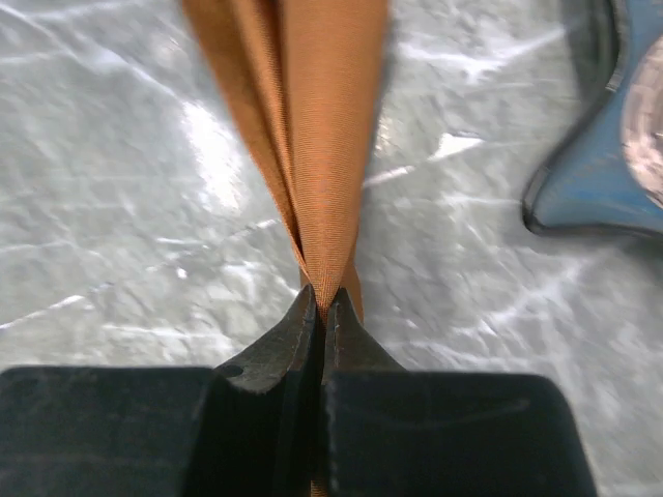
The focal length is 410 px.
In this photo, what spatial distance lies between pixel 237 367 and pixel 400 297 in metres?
0.151

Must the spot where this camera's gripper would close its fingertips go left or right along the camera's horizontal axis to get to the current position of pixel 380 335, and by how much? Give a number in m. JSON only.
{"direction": "right", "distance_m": 0.028}

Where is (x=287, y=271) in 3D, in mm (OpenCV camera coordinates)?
(-28, 14, 223)

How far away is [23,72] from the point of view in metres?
0.222

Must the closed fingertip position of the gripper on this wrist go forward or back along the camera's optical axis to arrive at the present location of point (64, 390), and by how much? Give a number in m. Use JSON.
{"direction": "back", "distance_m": 0.116}

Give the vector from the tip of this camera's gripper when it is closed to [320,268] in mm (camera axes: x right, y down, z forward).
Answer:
(-1, -10, -4)

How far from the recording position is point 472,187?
20.8 centimetres

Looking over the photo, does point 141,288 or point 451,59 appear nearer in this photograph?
point 451,59

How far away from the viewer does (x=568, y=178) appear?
7.02 inches

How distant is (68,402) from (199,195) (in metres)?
0.201

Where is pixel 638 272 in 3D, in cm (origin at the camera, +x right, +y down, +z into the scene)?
(15.3, 1.4, 20.6)

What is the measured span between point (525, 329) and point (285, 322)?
159mm

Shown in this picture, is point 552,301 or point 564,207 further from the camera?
point 552,301

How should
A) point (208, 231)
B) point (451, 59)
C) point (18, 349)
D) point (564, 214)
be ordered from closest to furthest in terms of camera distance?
point (564, 214) < point (451, 59) < point (208, 231) < point (18, 349)

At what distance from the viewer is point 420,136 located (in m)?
0.207

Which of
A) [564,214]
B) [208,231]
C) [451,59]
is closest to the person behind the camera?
[564,214]

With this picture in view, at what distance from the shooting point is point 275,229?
22.1cm

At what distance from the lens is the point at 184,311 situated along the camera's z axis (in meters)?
0.232

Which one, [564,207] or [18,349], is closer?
[564,207]

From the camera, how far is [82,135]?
0.734ft

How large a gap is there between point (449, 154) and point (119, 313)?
8.06 inches

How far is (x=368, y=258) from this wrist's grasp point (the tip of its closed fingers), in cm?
7.2

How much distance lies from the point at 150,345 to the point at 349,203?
15.5cm

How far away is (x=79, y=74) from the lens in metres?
0.220

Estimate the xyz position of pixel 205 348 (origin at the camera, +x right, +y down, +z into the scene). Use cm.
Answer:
(-7.7, 5.9, 23.3)

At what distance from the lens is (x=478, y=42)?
0.652ft
